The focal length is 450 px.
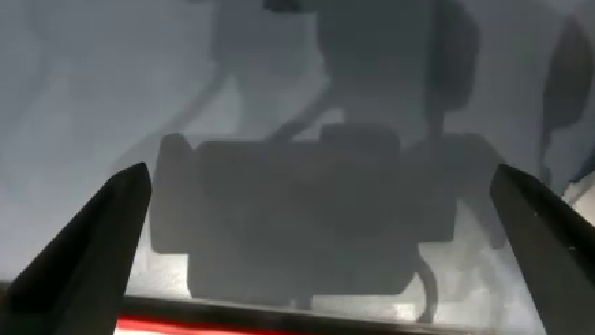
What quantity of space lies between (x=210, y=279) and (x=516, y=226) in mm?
94

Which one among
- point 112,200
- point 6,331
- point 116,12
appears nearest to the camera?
point 6,331

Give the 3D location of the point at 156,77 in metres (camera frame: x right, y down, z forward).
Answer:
(-0.045, -0.028, 0.141)

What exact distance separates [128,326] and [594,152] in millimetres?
166

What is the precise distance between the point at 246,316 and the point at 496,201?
3.49 inches

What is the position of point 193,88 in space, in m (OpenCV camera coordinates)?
(-0.034, -0.025, 0.141)

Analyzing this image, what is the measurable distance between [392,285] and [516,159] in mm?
57

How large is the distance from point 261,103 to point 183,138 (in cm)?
2.7

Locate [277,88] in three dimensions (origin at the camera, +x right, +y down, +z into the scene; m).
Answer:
(-0.007, -0.025, 0.142)

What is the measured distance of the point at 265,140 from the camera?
0.467 feet

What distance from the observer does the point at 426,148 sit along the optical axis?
14.4 centimetres

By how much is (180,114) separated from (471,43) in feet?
0.311

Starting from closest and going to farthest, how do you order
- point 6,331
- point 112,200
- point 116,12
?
point 6,331 < point 112,200 < point 116,12

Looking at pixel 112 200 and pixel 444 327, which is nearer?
pixel 112 200

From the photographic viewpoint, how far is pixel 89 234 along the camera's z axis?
9.4cm

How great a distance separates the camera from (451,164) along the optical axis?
14.5cm

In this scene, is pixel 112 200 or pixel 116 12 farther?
pixel 116 12

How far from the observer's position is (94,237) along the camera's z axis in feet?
0.307

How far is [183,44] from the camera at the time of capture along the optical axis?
141 mm

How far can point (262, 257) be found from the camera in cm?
14.5

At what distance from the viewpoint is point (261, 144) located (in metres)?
0.142

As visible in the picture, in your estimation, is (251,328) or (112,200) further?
(251,328)

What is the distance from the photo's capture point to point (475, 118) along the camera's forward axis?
145 millimetres
